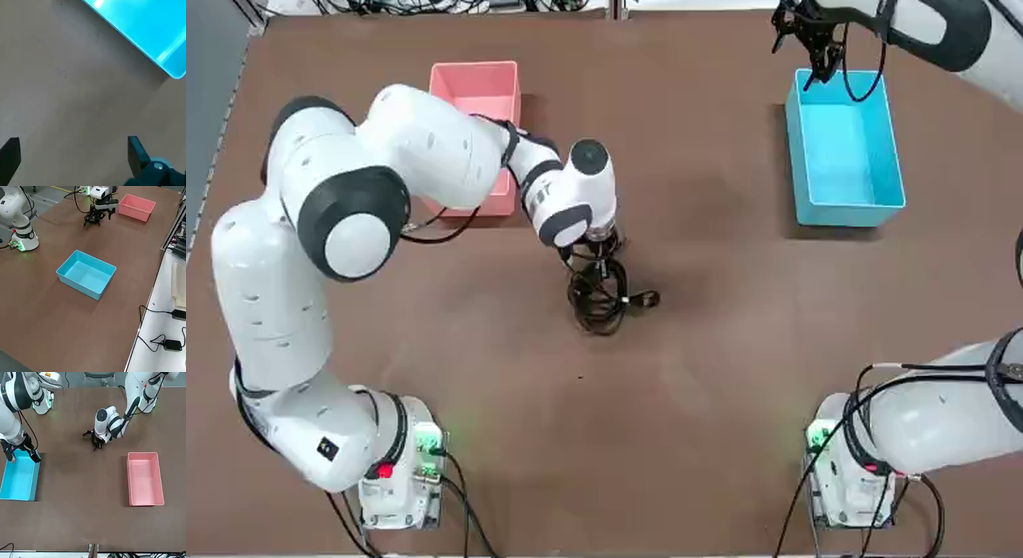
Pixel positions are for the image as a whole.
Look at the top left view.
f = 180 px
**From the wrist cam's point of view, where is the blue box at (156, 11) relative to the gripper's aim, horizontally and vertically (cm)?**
17.2 to the right, then 16.6 up

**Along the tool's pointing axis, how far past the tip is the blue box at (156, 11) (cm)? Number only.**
28.8

